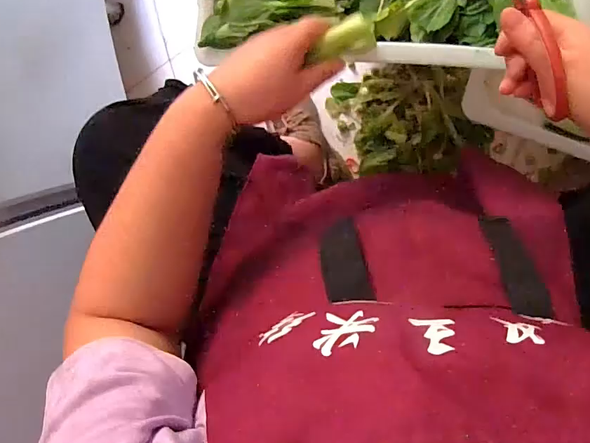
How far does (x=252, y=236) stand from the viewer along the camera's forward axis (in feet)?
1.379

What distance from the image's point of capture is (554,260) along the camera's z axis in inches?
13.11

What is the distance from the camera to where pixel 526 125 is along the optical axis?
1.886ft

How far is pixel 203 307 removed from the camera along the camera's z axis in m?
0.315

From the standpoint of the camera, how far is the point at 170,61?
91.2 cm

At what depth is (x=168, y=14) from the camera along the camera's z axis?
88.3cm

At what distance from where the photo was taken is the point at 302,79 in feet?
1.070

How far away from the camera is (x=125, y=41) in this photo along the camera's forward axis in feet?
3.217
